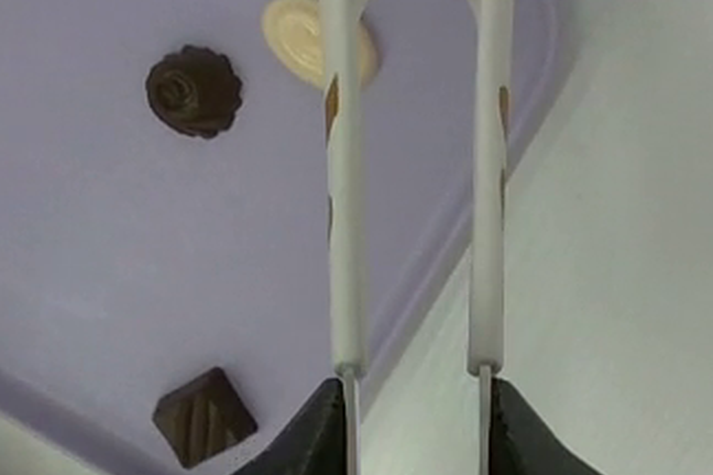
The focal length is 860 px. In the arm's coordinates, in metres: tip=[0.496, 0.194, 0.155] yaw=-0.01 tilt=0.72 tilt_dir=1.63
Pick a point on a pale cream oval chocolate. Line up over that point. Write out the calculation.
Pale cream oval chocolate: at (291, 29)
Spot straight below the gripper: (444, 288)
Offset right in the picture ~ -0.047 m
Offset up in the picture ~ 0.083 m
Picture right, in the arm's axes = (cos(yaw), sin(yaw)) = (cos(-0.01), sin(-0.01)) = (1.000, -0.010)
Picture up, in the arm's axes = (-sin(yaw), cos(yaw)) = (0.010, 1.000)
Move = offset right * picture right + offset up * picture up = -0.047 * (1.000, -0.010) + 0.083 * (0.010, 1.000) = (-0.046, 0.083) m
Target = tip + move = (0.496, 0.194) + (-0.046, 0.083) = (0.450, 0.277) m
Distance to move = sqrt((-0.046)**2 + 0.083**2) = 0.095 m
Already lined up (within 0.02 m)? 0.095 >= 0.02, so no
